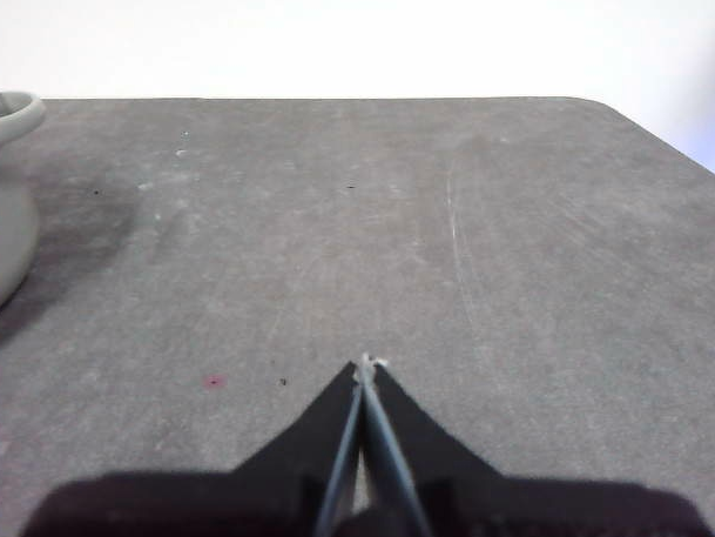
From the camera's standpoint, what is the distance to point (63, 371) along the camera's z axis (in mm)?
291

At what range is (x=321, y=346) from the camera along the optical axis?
311 millimetres

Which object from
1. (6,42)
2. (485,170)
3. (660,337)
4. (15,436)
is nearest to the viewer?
(15,436)

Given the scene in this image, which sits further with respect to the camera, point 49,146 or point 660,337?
point 49,146

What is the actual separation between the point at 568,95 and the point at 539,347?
55.6 centimetres

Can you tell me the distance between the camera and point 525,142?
604 millimetres

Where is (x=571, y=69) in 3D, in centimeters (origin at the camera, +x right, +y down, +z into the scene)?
(29.3, -27.3, 72.5)

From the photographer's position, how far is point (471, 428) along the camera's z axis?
0.866 ft

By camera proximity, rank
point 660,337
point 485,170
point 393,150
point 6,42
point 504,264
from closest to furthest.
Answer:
point 660,337
point 504,264
point 485,170
point 393,150
point 6,42

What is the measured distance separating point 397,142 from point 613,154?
0.24m

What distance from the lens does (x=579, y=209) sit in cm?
46.5

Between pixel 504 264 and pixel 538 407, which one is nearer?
pixel 538 407

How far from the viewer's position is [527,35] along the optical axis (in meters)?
0.70

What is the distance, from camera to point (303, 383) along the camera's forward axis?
287 mm

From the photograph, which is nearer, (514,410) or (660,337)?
(514,410)

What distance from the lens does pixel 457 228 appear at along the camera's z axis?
1.417 ft

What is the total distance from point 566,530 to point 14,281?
0.35 m

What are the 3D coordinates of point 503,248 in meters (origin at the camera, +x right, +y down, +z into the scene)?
(0.113, -0.016, 0.408)

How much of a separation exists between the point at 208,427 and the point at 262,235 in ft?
0.61

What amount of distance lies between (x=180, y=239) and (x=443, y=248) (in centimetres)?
20.2

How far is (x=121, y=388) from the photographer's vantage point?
11.09 inches

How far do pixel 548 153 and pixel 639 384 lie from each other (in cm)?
34.7

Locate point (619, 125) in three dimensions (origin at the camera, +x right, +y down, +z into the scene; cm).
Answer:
(33.1, -18.1, 66.7)
